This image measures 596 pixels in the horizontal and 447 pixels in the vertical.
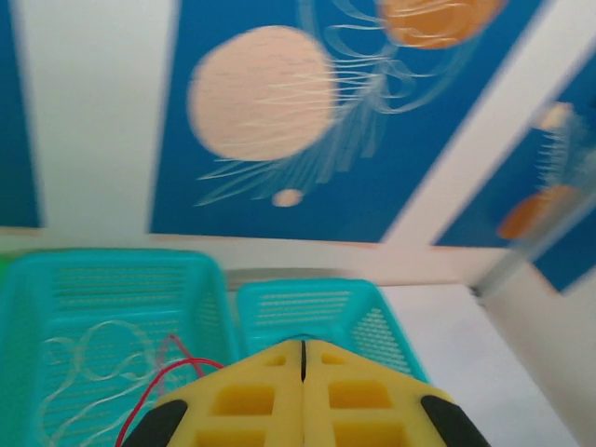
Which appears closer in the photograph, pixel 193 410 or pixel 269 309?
pixel 193 410

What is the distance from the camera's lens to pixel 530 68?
1.632ft

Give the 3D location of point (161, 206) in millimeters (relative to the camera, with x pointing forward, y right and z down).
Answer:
(491, -184, -22)

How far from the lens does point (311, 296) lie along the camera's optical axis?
0.59 metres

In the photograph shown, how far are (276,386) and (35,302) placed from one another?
52.4 cm

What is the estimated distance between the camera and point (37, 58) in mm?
333

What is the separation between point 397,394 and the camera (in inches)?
2.57

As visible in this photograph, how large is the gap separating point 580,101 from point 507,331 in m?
0.56

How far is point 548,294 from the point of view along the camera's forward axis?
31.64 inches

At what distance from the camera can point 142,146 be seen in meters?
0.42

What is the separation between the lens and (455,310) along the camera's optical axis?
0.82 m

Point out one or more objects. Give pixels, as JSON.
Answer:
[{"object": "red cable", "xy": [154, 384]}, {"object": "white cable", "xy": [88, 358]}]

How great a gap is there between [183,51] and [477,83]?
0.38 metres

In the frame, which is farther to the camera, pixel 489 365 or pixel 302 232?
pixel 489 365

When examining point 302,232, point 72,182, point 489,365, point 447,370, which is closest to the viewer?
point 72,182

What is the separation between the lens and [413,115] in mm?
501

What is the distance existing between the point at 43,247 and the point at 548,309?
96.0cm

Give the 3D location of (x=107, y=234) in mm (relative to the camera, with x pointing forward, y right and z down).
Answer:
(499, -262, 15)
